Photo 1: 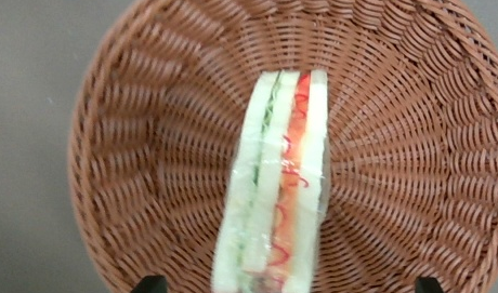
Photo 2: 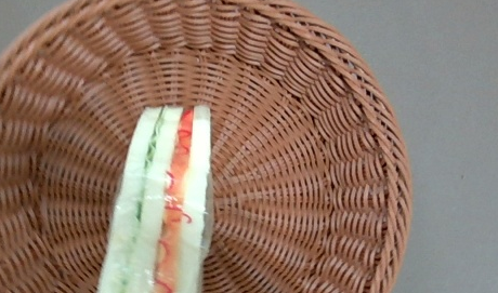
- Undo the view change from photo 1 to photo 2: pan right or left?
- Left
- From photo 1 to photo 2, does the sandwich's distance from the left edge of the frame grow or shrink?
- Shrink
